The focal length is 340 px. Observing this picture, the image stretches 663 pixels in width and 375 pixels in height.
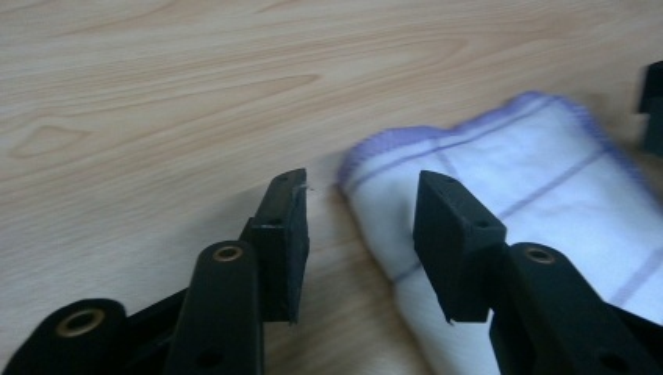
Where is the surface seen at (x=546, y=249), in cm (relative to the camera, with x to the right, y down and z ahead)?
(4.4, 1.3, 6.9)

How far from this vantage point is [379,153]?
105 mm

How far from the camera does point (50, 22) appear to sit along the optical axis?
0.441ft

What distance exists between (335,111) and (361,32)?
0.195ft

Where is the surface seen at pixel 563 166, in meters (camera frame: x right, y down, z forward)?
(0.103, -0.010, 0.149)

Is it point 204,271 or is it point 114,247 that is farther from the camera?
point 114,247

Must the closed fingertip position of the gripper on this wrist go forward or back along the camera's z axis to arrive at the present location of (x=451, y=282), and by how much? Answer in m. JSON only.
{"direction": "back", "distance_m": 0.039}

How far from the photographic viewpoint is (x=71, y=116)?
0.385ft

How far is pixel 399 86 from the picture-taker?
164 millimetres

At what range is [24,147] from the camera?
109mm

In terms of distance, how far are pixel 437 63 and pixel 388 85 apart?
37mm

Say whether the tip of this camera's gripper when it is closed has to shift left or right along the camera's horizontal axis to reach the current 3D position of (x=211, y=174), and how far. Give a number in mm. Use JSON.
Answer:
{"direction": "left", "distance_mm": 52}

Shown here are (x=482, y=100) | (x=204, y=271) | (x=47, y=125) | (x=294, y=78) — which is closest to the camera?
(x=204, y=271)

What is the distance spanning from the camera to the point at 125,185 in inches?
4.35

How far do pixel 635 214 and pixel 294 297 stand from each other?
0.502ft

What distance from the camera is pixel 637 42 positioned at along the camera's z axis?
9.68 inches

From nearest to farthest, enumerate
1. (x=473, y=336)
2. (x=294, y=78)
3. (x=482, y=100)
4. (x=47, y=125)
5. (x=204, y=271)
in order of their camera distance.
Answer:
(x=204, y=271)
(x=473, y=336)
(x=47, y=125)
(x=294, y=78)
(x=482, y=100)

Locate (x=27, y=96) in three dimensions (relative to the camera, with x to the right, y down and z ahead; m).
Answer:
(-0.106, -0.032, 0.117)

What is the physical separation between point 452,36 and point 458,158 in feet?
0.348

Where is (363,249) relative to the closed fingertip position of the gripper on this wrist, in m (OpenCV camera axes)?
(0.002, 0.014, 0.005)

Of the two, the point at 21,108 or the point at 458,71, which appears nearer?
the point at 21,108

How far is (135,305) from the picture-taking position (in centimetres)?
9.5

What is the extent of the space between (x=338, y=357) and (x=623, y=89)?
23.9 cm

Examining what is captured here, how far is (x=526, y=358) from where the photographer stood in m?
0.058

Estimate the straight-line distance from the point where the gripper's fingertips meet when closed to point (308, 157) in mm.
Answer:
33

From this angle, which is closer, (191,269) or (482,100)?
(191,269)

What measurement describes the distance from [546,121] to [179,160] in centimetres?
16.5
